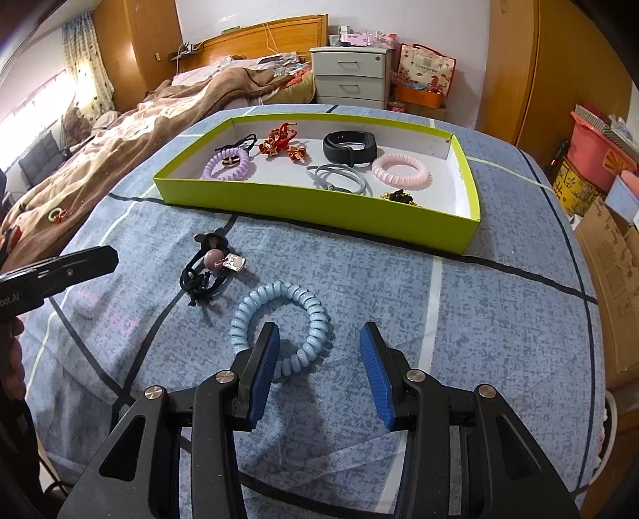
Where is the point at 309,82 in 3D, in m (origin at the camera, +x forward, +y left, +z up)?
(1.045, 0.046, 0.996)

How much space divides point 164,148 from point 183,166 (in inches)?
6.61

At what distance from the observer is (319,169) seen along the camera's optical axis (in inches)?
8.18

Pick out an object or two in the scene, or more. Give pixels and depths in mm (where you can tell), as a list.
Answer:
- pink bead [211, 267]: 149 mm
- lime-green box [319, 208]: 158 mm
- grey tie [340, 179]
- red knot [281, 144]: 233 mm
- purple coil tie [225, 163]
- black band [349, 149]

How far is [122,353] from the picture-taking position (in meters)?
0.12

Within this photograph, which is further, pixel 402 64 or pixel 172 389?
pixel 402 64

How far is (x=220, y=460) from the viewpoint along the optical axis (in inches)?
1.67

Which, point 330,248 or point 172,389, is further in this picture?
point 330,248

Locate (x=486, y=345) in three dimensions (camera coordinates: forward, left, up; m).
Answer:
(0.111, -0.096, -0.044)

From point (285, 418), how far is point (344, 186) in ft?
0.57

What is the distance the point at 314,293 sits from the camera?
0.464ft

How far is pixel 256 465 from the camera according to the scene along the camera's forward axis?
85 mm

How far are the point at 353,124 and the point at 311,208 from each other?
0.485 ft

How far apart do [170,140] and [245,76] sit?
0.61 metres

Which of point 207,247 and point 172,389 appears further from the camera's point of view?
point 207,247

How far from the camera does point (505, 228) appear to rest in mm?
163

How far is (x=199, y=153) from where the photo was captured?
238mm

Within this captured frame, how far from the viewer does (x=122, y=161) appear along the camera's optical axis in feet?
1.57
